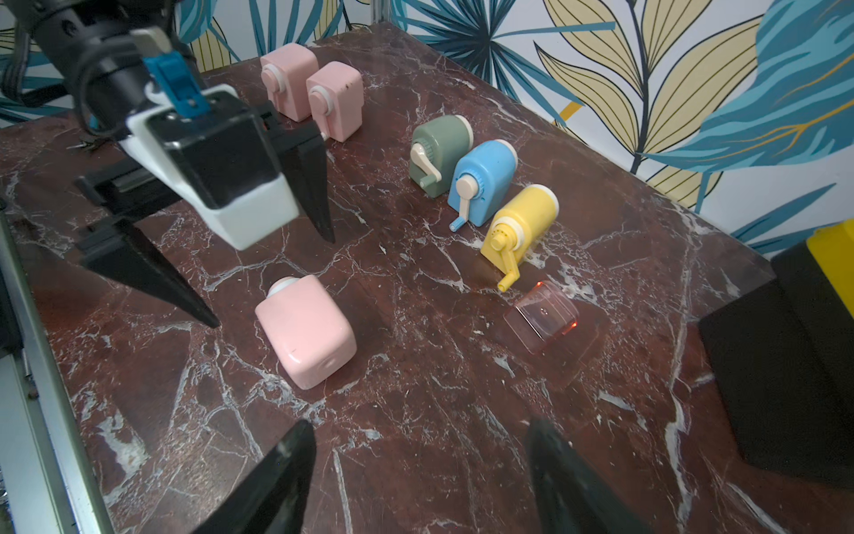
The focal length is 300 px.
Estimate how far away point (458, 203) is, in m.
0.393
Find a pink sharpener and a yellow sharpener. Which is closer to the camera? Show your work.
Pink sharpener: pixel (336, 90), depth ≈ 39.8 cm
Yellow sharpener: pixel (526, 217), depth ≈ 30.3 cm
Depths: 30.3 < 39.8
Answer: yellow sharpener
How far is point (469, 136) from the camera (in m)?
0.382
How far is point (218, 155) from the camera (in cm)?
10.2
